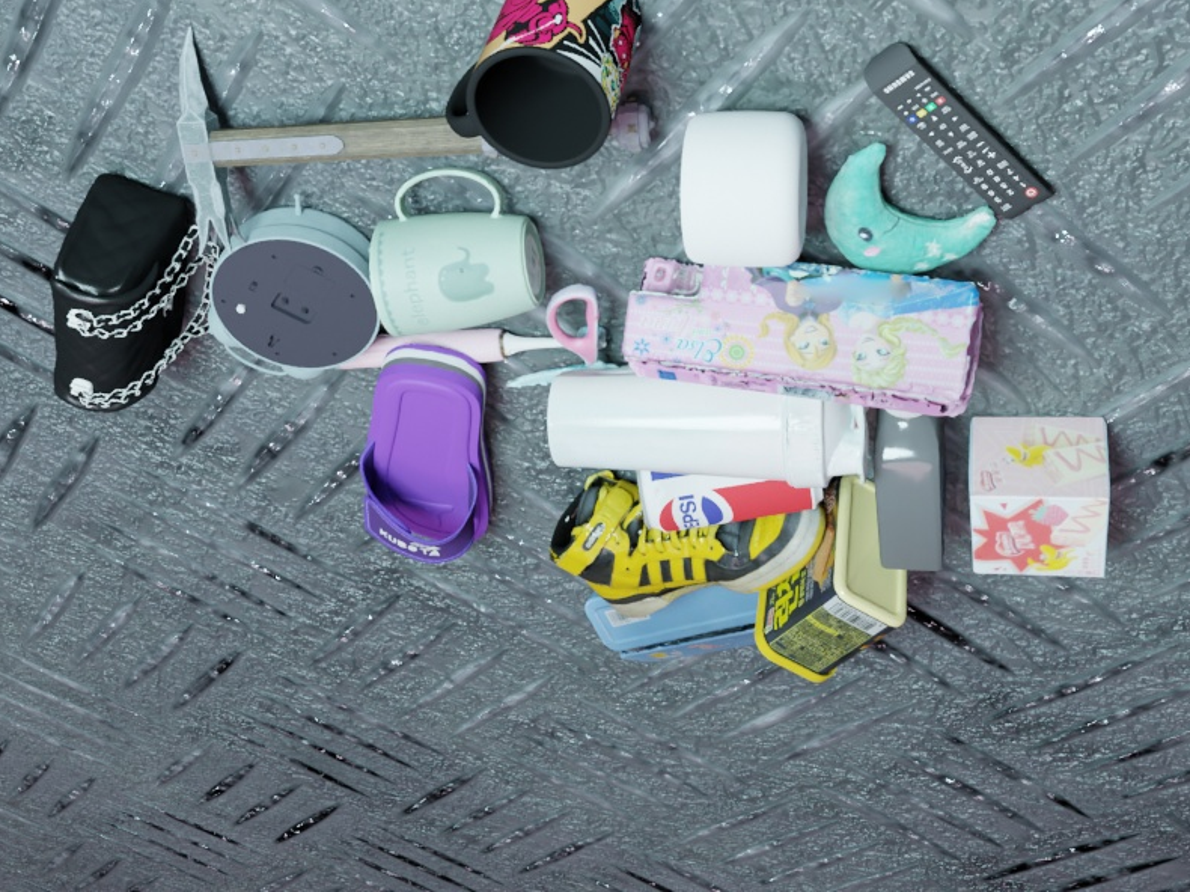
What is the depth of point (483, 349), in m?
1.031
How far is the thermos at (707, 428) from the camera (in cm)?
97.3
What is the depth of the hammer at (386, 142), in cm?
88.8
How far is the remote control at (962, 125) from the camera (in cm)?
82.8
